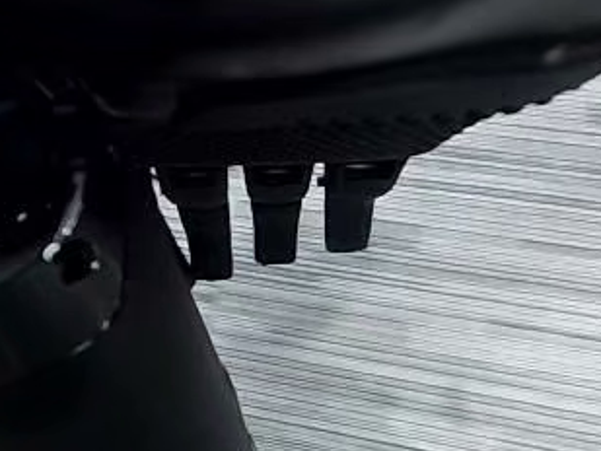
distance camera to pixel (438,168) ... 71 centimeters
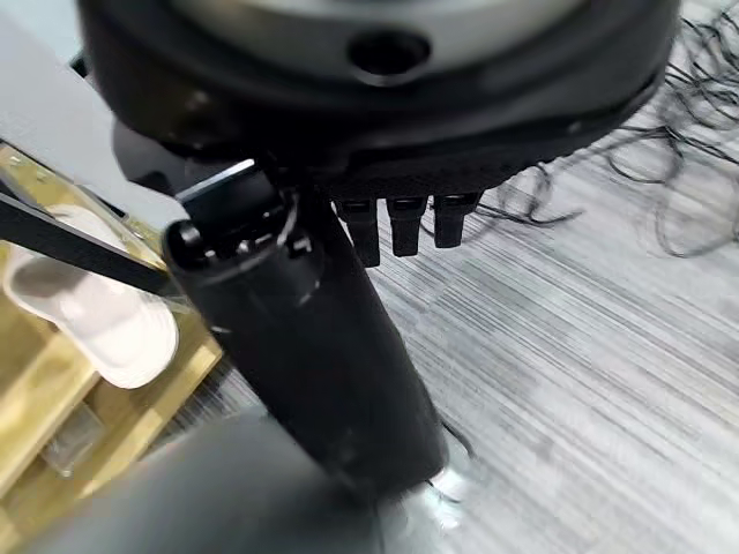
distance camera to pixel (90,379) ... 42 centimeters
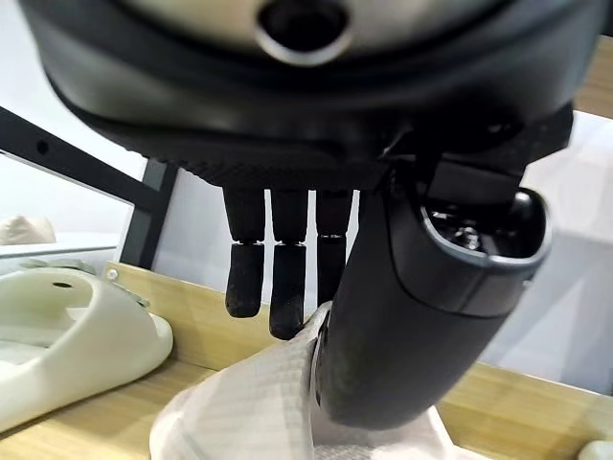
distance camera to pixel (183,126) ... 5 centimeters
